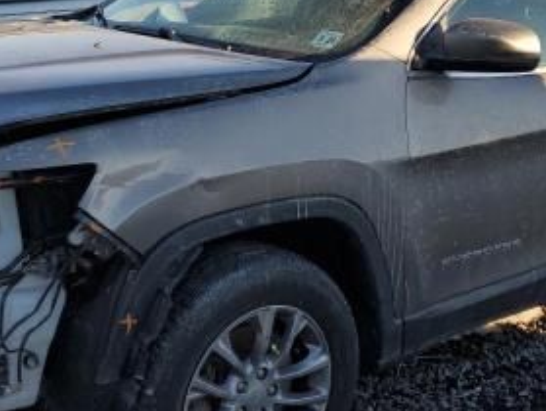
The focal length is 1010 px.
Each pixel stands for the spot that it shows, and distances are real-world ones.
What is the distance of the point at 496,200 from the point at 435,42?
60 cm

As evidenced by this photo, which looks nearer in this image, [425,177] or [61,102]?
[61,102]

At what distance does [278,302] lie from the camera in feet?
9.60

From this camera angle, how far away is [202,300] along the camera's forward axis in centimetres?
278

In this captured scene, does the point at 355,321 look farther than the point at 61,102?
Yes

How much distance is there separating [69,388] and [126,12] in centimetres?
181

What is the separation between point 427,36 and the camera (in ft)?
10.6

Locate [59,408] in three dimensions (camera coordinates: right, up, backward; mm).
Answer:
(-596, -564, -2863)

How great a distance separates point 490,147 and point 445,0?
513mm

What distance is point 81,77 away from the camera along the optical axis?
2.89 m

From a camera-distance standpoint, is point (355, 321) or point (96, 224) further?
point (355, 321)

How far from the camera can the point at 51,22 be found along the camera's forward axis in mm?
4054

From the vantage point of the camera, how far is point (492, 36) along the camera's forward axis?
122 inches

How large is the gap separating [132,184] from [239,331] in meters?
0.57

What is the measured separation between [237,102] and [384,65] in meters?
0.54

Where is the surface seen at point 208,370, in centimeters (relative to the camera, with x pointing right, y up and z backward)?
(-18, -47, -291)

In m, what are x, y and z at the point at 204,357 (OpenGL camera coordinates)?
(-0.19, -0.42, -2.82)

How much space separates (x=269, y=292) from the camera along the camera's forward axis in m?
2.89

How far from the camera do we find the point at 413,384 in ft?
13.2

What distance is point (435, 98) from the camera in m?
3.25

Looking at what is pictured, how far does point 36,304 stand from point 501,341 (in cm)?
241
